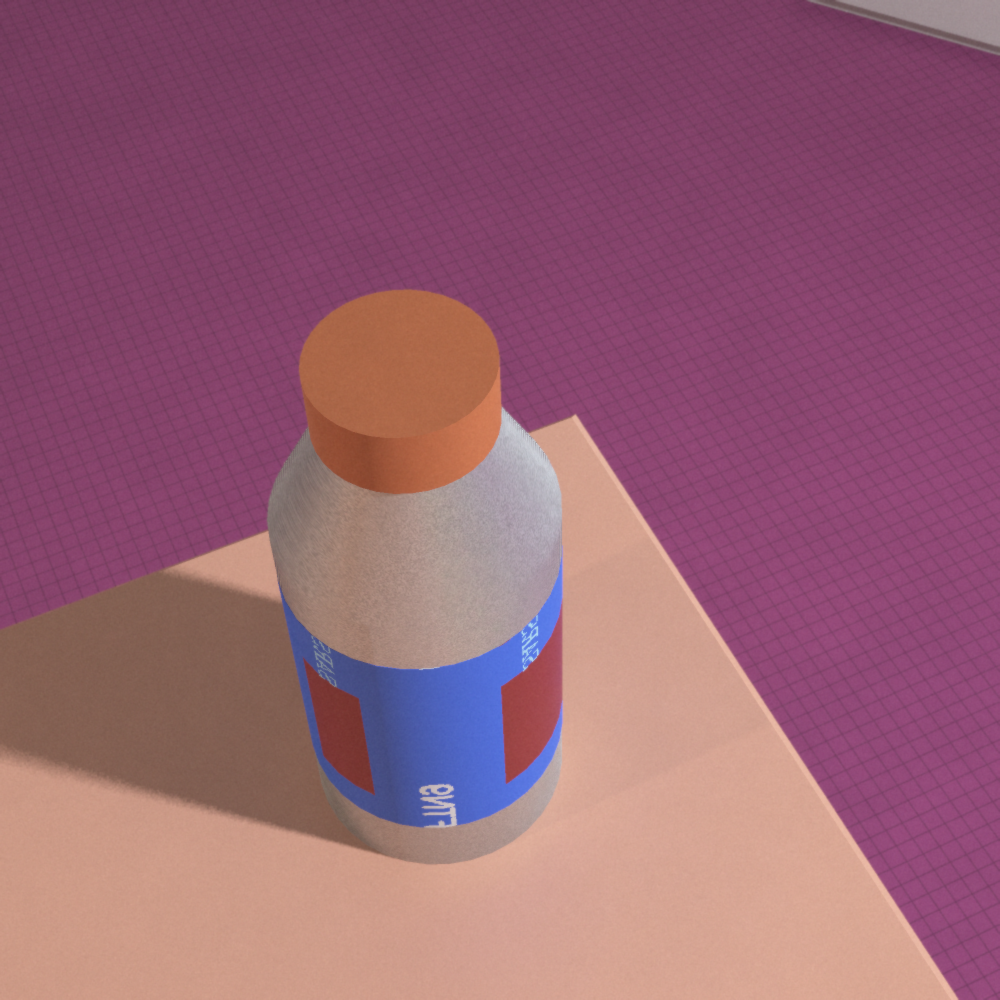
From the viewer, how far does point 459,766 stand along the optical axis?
1.041ft

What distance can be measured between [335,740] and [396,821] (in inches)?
0.91

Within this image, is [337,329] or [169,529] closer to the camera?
[337,329]

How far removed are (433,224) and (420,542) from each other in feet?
4.26

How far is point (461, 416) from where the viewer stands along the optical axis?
0.861 feet

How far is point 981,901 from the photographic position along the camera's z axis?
115.2 centimetres

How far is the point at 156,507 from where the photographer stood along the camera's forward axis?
4.491 feet

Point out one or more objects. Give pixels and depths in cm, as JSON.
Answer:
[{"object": "bottle", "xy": [421, 582], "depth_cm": 27.9}]

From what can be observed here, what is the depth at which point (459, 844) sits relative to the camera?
34.0cm

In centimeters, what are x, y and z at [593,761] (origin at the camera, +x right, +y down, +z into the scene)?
(1.9, 5.2, 35.8)

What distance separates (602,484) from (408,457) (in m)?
0.14

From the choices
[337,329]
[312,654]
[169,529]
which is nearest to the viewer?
[337,329]

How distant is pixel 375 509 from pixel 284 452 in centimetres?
113.5

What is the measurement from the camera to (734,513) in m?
1.35

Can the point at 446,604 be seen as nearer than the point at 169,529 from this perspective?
Yes

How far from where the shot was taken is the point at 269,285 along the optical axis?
59.52 inches

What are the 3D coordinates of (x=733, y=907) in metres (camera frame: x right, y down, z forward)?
(0.044, 0.076, 0.338)

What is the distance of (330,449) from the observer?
269mm
